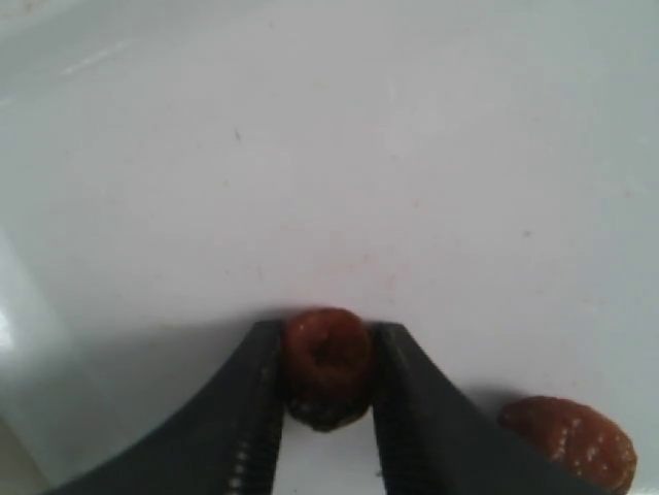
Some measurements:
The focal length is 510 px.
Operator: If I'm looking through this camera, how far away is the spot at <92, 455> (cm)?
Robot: 12.2 cm
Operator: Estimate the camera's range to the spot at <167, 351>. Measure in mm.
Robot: 117 mm
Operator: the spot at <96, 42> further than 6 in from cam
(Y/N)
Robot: N
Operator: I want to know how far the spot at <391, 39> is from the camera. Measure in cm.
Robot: 9.9 cm
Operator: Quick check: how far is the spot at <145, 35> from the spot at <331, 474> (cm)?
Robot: 10.9 cm
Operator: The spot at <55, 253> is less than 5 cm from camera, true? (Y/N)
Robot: N
